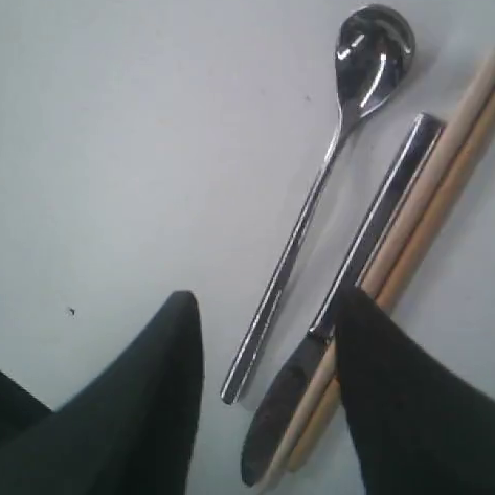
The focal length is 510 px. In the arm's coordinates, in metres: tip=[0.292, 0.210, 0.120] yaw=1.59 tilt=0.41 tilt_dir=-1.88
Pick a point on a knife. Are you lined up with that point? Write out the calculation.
Knife: pixel (372, 233)
Where the gripper would land: (354, 237)
Offset right in the picture ≈ 0.007 m
Offset up in the picture ≈ 0.003 m
Picture right, in the arm's axes = (cos(yaw), sin(yaw)) = (cos(1.59), sin(1.59)) = (-0.019, 1.000)
Picture up, in the arm's axes = (-sin(yaw), cos(yaw)) = (-1.000, -0.019)
Move = offset right × picture right + offset up × picture up = 0.007 × (-0.019, 1.000) + 0.003 × (-1.000, -0.019) = (-0.003, 0.007) m
Target = tip + move = (0.292, 0.210) + (-0.003, 0.007) = (0.289, 0.217) m
Length of the move = √((-0.003)² + 0.007²) = 0.008 m
Lined up (within 0.02 m)? 0.008 < 0.02, so yes
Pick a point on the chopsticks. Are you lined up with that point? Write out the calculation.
Chopsticks: pixel (453, 172)
Where the gripper would land: (354, 237)
Offset right in the picture ≈ 0.038 m
Offset up in the picture ≈ 0.032 m
Picture right, in the arm's axes = (cos(yaw), sin(yaw)) = (cos(1.59), sin(1.59)) = (-0.019, 1.000)
Picture up, in the arm's axes = (-sin(yaw), cos(yaw)) = (-1.000, -0.019)
Move = offset right × picture right + offset up × picture up = 0.038 × (-0.019, 1.000) + 0.032 × (-1.000, -0.019) = (-0.033, 0.037) m
Target = tip + move = (0.292, 0.210) + (-0.033, 0.037) = (0.259, 0.247) m
Length of the move = √((-0.033)² + 0.037²) = 0.050 m
Lined up (within 0.02 m)? 0.050 ≥ 0.02, so no
